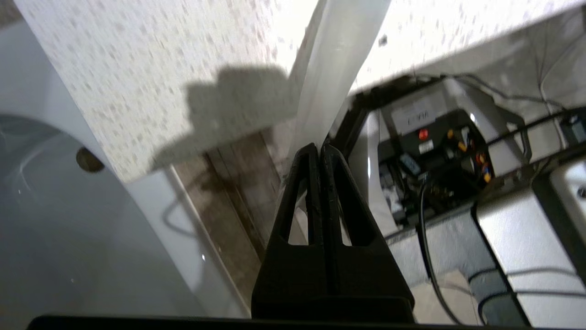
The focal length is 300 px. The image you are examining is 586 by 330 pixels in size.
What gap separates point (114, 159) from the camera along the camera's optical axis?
8.61 inches

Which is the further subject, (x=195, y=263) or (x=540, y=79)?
(x=540, y=79)

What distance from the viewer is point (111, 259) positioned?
95.6 cm

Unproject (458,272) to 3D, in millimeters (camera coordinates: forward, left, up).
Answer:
(263, -148, -93)

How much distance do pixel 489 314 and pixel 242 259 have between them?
0.390 m

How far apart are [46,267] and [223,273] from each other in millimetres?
791

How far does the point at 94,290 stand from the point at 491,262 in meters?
1.149

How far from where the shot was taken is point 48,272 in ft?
3.093

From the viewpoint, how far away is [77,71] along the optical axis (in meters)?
0.200

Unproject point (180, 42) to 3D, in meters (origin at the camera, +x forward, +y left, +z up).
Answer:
(0.196, 0.075, 0.083)

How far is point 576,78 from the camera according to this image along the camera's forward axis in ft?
3.281

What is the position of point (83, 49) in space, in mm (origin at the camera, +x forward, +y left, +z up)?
(196, 140, 79)

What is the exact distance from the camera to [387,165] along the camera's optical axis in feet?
2.878

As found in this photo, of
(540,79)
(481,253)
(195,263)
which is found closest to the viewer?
(481,253)

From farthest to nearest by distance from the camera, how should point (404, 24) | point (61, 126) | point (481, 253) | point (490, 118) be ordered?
point (490, 118) > point (61, 126) > point (481, 253) > point (404, 24)

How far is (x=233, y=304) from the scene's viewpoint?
0.540m

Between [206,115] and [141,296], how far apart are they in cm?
99.7

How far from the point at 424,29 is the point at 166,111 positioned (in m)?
0.185

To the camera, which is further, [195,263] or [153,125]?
[195,263]

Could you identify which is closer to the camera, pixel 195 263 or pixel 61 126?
pixel 61 126

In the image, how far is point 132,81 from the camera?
7.99 inches

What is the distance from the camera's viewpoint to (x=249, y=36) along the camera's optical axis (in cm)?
19.6
